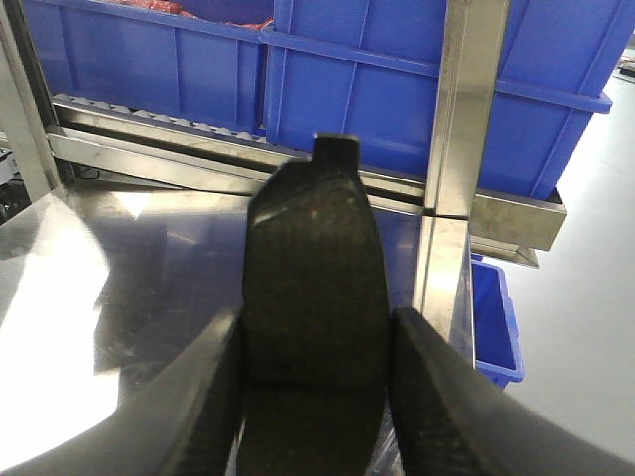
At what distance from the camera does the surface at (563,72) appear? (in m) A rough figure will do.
around 0.63 meters
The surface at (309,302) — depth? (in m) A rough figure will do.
around 0.11 meters
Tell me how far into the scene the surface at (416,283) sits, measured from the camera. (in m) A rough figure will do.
around 0.55 meters
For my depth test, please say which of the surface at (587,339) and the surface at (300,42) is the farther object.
the surface at (587,339)
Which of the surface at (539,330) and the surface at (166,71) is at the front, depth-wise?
the surface at (166,71)
